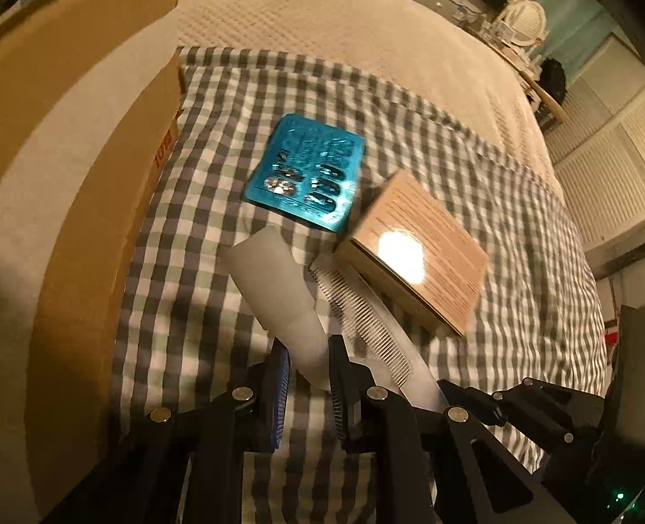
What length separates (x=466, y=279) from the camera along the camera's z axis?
0.549ft

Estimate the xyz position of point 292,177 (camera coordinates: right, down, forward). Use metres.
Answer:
(-0.019, -0.057, 0.172)

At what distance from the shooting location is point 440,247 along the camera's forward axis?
0.166m

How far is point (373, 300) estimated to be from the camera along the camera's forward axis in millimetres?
166

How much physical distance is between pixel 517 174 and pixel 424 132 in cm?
14.9

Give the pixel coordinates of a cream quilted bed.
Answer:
(361, 42)

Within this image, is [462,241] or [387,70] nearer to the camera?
[462,241]

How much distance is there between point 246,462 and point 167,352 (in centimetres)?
7.4

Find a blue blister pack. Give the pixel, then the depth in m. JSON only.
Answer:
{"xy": [308, 173], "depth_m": 0.177}

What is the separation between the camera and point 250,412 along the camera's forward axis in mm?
71

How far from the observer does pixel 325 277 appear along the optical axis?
16.3cm

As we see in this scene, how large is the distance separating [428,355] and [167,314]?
0.168 m

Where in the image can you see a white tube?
(282,290)

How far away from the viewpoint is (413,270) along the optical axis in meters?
0.154

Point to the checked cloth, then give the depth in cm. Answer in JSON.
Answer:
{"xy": [195, 308], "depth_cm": 13.2}

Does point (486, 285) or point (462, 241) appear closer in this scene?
point (462, 241)

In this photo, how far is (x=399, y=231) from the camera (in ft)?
0.517

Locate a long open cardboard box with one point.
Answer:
(99, 203)

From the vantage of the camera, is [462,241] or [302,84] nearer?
[462,241]

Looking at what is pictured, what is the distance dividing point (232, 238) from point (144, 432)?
4.68 inches

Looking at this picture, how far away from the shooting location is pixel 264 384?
80mm

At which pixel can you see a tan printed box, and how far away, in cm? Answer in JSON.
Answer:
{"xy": [418, 256], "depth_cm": 15.8}

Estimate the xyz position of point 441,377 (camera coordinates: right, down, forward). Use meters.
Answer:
(0.086, 0.081, 0.165)
